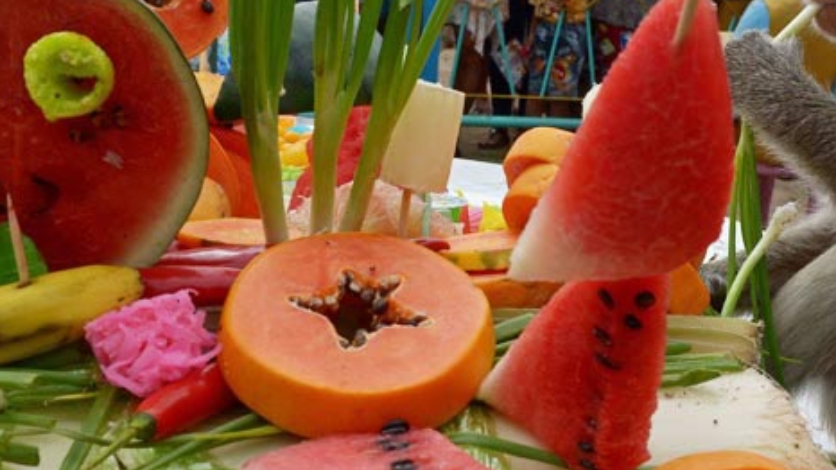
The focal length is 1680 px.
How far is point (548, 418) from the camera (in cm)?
80.9
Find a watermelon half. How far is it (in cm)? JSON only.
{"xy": [4, 133], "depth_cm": 87.5}
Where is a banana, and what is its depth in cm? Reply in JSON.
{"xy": [26, 314], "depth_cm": 81.6}
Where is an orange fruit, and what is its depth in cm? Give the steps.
Position in the image: (356, 334)
Edge pixels: (223, 330), (492, 338)
Size in pixels = sqrt((492 - 223)**2 + (338 - 330)**2) = 269 px
Actual size ~ 13.0 cm
Distance from the camera = focal length * actual size / size in pixels = 1680 * 13.0 / 269 = 81.2 cm
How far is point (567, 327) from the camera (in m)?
0.788
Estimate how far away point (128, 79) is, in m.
0.873
